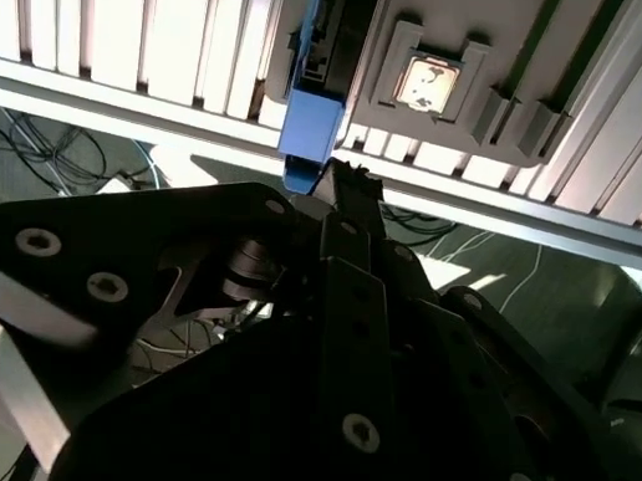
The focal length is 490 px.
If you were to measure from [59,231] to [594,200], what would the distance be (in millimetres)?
402

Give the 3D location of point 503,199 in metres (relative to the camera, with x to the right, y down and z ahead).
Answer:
(0.143, -0.032, 0.388)

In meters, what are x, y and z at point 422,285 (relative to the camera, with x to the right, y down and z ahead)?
(0.024, 0.011, 0.118)

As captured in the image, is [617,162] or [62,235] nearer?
[62,235]

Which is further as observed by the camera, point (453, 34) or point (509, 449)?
point (453, 34)

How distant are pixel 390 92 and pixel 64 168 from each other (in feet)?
3.933

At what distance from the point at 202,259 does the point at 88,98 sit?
0.297 metres

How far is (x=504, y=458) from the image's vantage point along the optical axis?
0.237ft

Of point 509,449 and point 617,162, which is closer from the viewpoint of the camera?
point 509,449

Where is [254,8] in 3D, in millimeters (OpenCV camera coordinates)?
(-43, -149, 310)

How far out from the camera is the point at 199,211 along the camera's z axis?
0.103 meters

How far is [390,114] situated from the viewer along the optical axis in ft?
1.114

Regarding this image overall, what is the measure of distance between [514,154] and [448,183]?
0.167 ft

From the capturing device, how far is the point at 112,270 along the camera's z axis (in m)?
0.078

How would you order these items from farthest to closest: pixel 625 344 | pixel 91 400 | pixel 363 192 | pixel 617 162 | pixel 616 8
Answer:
pixel 625 344, pixel 617 162, pixel 616 8, pixel 363 192, pixel 91 400

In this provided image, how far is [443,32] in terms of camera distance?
311 millimetres

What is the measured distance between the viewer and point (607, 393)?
1743 mm

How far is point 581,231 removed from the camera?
1.354ft

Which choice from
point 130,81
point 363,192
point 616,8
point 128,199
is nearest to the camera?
point 128,199

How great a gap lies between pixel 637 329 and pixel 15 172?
6.410 feet

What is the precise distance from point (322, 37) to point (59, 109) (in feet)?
0.838

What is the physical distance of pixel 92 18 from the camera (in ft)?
1.025

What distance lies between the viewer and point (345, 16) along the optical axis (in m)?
0.170
